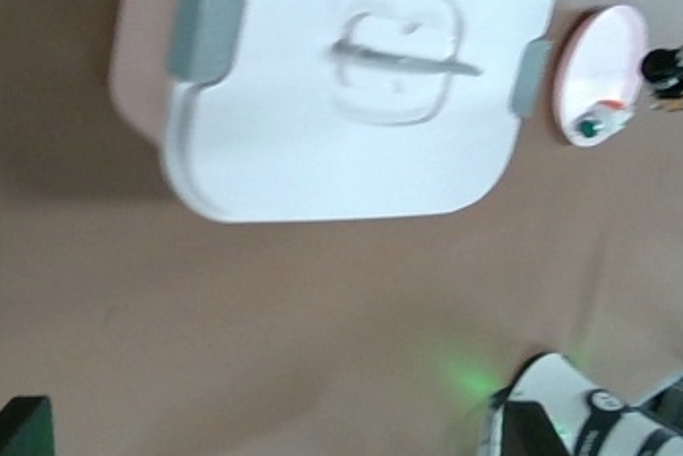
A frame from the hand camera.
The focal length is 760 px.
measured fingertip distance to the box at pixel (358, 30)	35.9 cm.
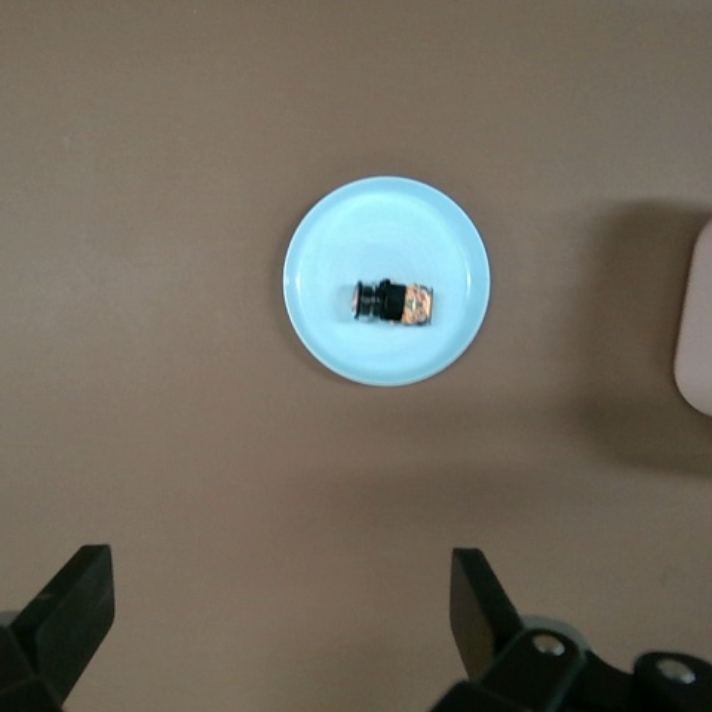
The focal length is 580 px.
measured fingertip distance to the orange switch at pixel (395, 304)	36.5 cm.
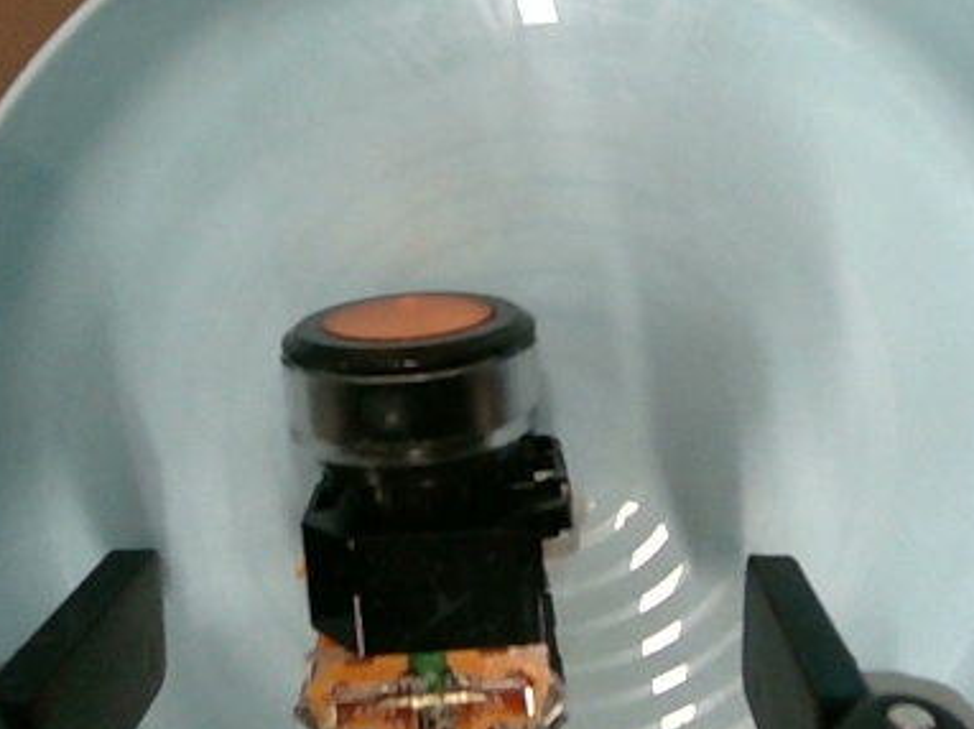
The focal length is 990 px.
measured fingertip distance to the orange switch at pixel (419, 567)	4.2 cm.
